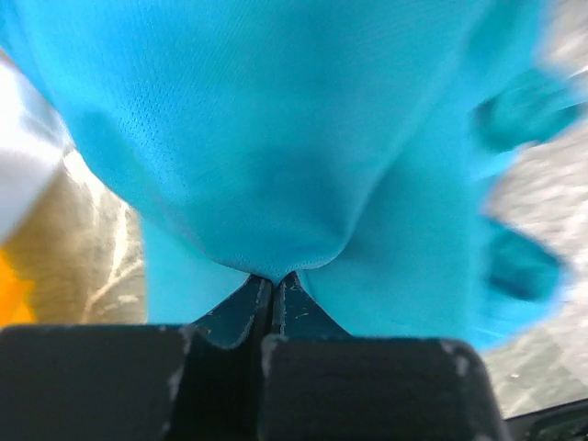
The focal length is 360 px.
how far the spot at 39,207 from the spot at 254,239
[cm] 9.9
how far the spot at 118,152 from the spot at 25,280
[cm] 8.6
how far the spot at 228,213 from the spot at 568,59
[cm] 19.7
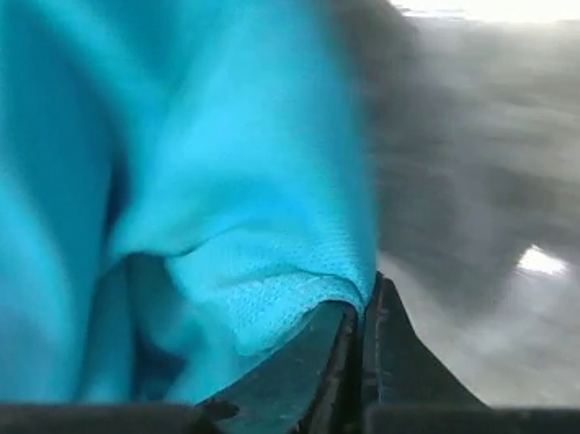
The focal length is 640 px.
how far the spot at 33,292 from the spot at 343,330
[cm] 14.1
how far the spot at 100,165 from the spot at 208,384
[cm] 7.7
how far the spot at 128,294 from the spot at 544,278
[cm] 13.4
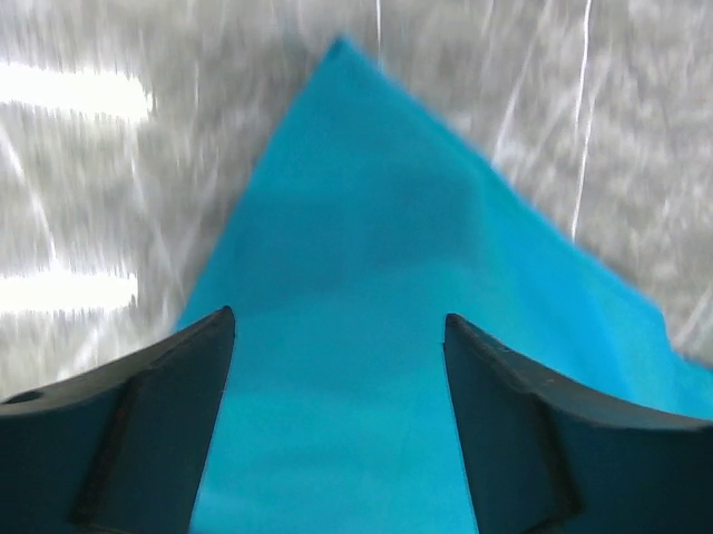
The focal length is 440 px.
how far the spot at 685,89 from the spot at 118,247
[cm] 27.2
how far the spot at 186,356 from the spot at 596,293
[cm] 22.1
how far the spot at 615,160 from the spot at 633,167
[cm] 1.4
